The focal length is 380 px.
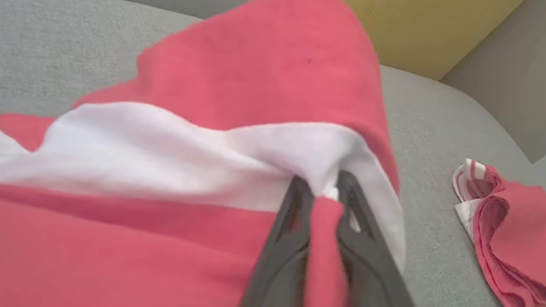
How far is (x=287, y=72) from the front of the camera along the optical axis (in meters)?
0.108

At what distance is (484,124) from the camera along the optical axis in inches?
20.89

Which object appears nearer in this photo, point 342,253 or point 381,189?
point 342,253

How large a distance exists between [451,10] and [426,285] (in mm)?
460

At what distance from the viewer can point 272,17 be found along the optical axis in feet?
0.377

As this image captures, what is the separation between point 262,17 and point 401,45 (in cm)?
53.3

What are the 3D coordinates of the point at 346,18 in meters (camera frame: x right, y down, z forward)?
(0.022, -0.040, 0.112)

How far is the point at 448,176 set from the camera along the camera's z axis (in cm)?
36.1

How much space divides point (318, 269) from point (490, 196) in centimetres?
27.3

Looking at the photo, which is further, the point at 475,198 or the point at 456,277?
the point at 475,198

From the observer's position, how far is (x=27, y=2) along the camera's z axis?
0.267 meters

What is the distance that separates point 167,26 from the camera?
0.320 meters

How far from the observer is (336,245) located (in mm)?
79

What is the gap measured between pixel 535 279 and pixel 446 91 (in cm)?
34.7

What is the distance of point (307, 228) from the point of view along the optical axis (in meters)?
0.083

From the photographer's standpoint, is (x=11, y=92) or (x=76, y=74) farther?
(x=76, y=74)

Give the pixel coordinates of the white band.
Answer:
(319, 188)

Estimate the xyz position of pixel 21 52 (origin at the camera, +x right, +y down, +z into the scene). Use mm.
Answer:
(-141, -57, 231)
